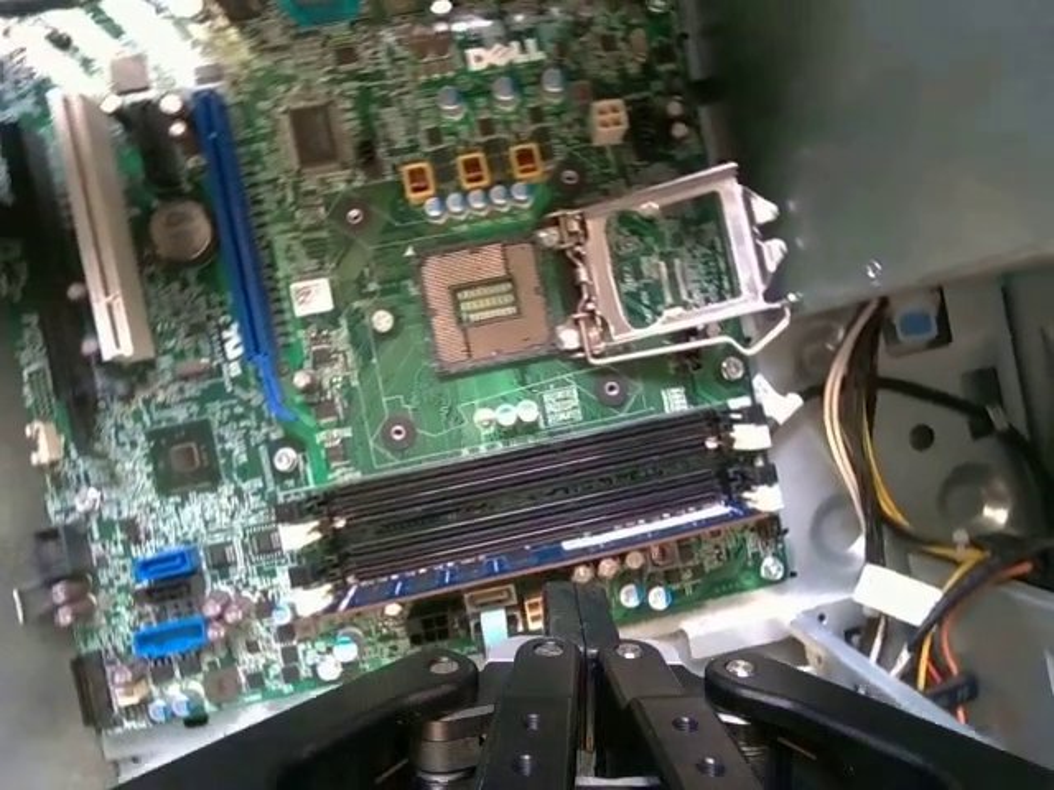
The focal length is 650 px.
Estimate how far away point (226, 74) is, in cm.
21.8
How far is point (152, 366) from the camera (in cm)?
21.7
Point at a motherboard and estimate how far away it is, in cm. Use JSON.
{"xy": [379, 283], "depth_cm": 22.2}
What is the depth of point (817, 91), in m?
0.171
